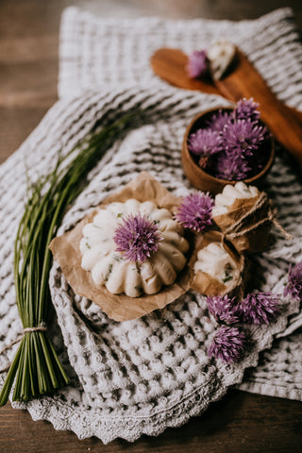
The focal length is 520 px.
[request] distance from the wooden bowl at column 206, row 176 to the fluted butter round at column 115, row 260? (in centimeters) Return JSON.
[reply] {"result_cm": 8.6}
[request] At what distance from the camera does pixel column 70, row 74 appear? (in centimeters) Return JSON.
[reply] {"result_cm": 45.3}
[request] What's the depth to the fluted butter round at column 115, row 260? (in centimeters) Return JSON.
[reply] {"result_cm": 33.8}
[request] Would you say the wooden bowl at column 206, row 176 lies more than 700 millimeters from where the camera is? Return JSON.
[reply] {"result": false}
